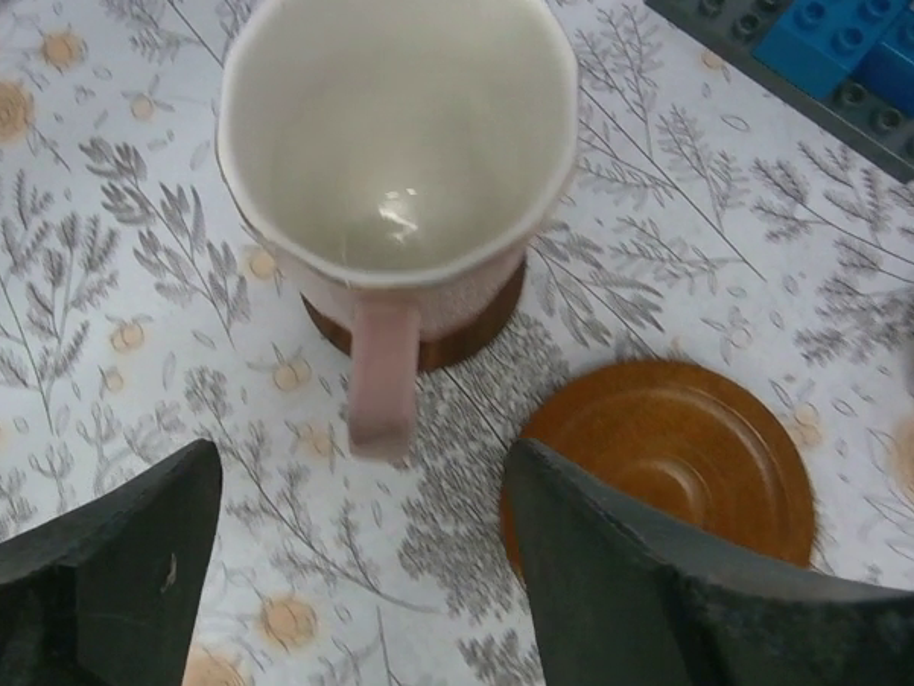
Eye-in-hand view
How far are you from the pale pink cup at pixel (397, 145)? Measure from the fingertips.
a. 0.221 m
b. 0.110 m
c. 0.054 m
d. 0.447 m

b.

